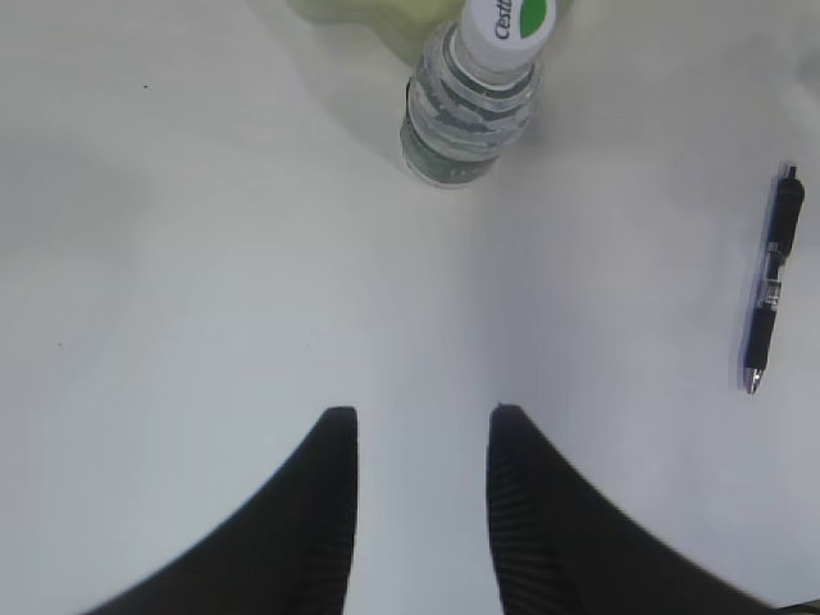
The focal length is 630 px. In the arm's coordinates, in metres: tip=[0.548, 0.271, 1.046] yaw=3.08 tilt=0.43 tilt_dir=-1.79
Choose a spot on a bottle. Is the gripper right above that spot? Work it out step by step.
Bottle: pixel (474, 83)
Spot straight below the gripper: (385, 367)
Offset right in the image ~ 0.030 m
Offset up in the image ~ 0.125 m
Image right, in the arm's axes = (cos(yaw), sin(yaw)) = (cos(3.08), sin(3.08)) = (-0.998, 0.062)
Image up, in the arm's axes = (-sin(yaw), cos(yaw)) = (-0.062, -0.998)
Move = offset right * image right + offset up * image up = 0.030 * (-0.998, 0.062) + 0.125 * (-0.062, -0.998) = (-0.038, -0.123) m
New position = tip + move = (0.548, 0.271) + (-0.038, -0.123) = (0.510, 0.148) m
Length of the move = sqrt((-0.038)**2 + (-0.123)**2) = 0.129 m
Lined up (within 0.02 m)? 0.129 >= 0.02, so no
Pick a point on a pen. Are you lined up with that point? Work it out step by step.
Pen: pixel (789, 195)
Spot straight below the gripper: (385, 367)
Offset right in the image ~ 0.256 m
Offset up in the image ~ 0.112 m
Image right, in the arm's axes = (cos(yaw), sin(yaw)) = (cos(3.08), sin(3.08)) = (-0.998, 0.062)
Image up, in the arm's axes = (-sin(yaw), cos(yaw)) = (-0.062, -0.998)
Move = offset right * image right + offset up * image up = 0.256 * (-0.998, 0.062) + 0.112 * (-0.062, -0.998) = (-0.262, -0.096) m
New position = tip + move = (0.548, 0.271) + (-0.262, -0.096) = (0.286, 0.175) m
Length of the move = sqrt((-0.262)**2 + (-0.096)**2) = 0.279 m
Lined up (within 0.02 m)? 0.279 >= 0.02, so no
